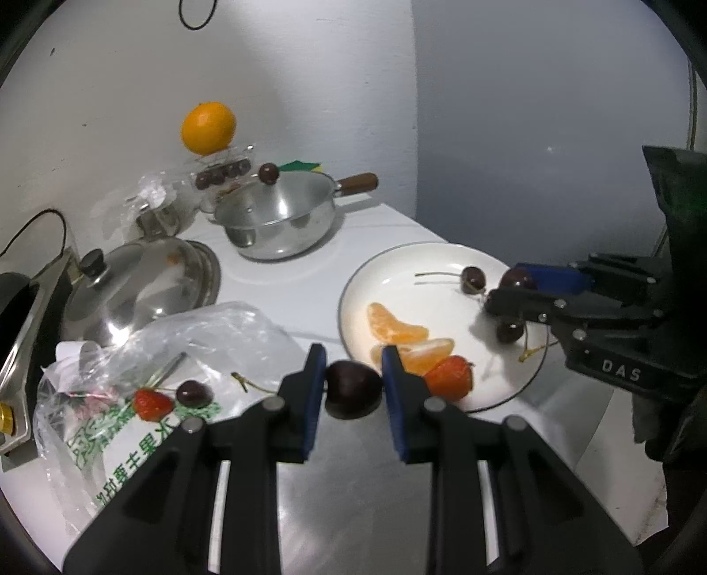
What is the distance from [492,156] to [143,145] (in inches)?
25.57

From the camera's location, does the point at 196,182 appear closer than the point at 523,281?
No

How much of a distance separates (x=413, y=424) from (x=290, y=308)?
0.726 ft

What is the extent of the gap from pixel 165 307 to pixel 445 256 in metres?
0.32

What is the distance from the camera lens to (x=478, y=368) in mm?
198

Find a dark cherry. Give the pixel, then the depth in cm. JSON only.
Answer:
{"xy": [354, 392], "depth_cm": 10.7}

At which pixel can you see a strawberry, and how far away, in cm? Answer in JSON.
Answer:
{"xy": [153, 405], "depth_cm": 17.2}

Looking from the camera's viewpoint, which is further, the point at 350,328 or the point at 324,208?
the point at 324,208

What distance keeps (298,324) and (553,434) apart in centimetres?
25.6

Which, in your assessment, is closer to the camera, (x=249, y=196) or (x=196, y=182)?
(x=249, y=196)

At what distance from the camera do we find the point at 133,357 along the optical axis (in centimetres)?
16.9

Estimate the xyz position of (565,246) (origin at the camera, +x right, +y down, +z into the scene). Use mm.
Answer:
(327, -60, 317)

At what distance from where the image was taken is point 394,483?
0.483 ft

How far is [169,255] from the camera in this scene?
0.948 ft

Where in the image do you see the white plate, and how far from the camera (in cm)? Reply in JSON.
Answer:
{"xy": [398, 261], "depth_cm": 27.6}

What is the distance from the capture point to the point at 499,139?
33.2 centimetres

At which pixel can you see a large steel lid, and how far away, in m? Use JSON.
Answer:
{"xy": [133, 283], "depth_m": 0.238}

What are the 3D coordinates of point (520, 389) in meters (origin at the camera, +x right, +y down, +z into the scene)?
(0.119, 0.073, 0.154)

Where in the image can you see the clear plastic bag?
(212, 327)

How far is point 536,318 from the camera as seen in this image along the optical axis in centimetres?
12.5

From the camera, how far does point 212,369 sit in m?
0.20

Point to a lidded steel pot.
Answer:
(283, 217)

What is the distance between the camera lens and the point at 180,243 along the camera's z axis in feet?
1.06
